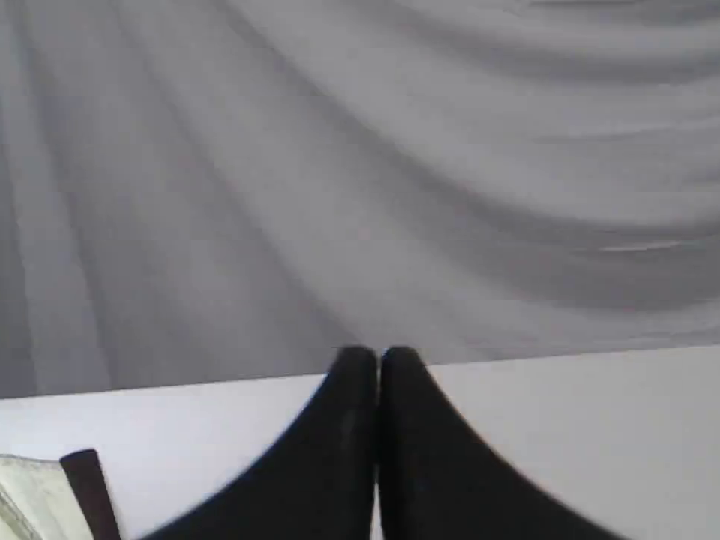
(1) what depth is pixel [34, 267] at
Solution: 123.4 centimetres from the camera.
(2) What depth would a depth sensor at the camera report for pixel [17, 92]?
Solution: Maybe 113.5 centimetres.
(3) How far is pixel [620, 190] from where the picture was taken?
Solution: The camera is 119.7 centimetres from pixel [620, 190].
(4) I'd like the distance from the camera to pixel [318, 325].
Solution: Looks like 126.8 centimetres.
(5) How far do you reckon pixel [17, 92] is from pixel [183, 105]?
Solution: I'd say 27.2 centimetres.
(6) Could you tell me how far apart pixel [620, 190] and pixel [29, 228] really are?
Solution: Approximately 104.5 centimetres.
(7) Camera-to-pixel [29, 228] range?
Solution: 121.1 centimetres from the camera.
